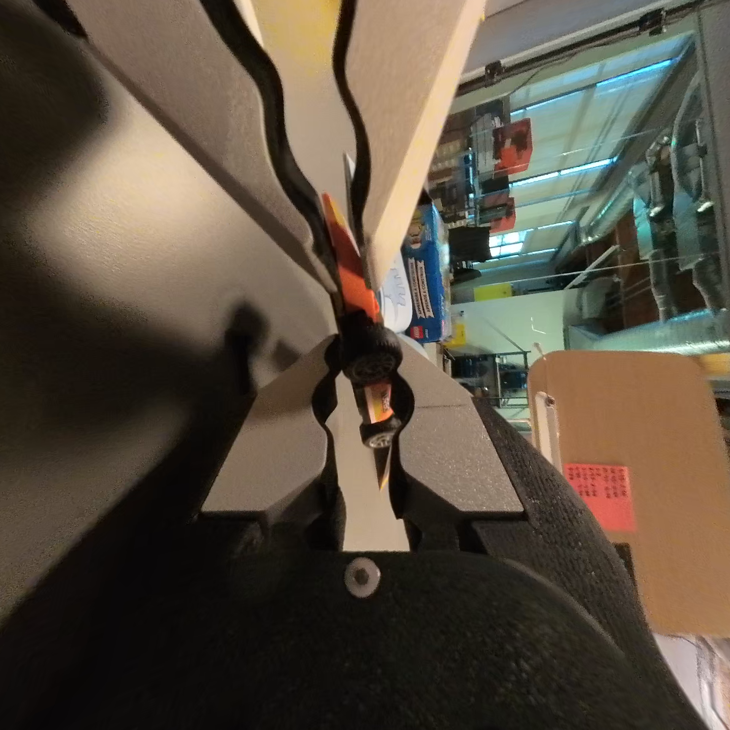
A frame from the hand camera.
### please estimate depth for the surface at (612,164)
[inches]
Roughly 176 in

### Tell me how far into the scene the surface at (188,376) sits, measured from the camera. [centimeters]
Roughly 9 cm

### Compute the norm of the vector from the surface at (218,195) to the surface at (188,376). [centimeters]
Roughly 7 cm

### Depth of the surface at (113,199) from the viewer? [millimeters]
Roughly 77 mm

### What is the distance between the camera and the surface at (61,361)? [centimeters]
Roughly 7 cm

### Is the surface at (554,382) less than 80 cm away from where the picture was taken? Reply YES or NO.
YES

